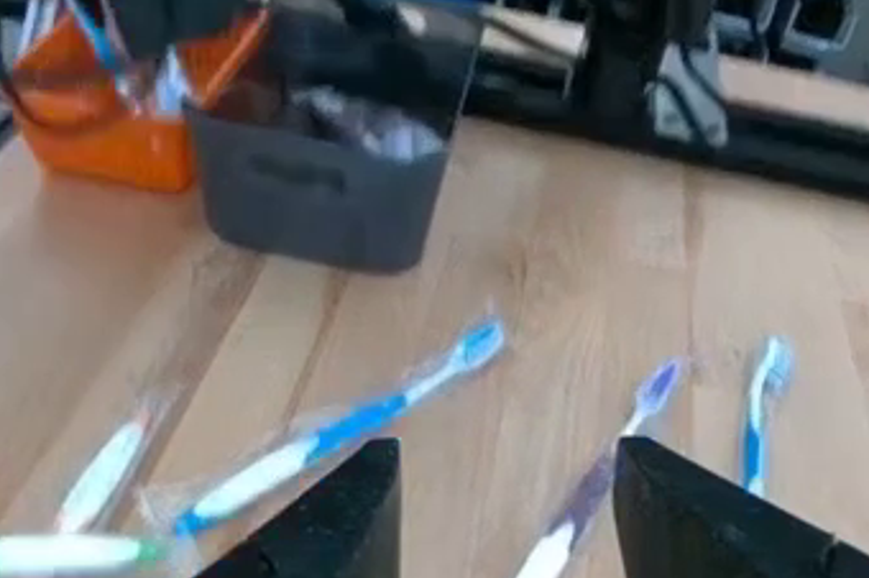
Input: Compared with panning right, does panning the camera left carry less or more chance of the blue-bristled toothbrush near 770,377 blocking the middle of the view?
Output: less
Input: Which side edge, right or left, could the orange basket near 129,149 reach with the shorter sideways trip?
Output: left
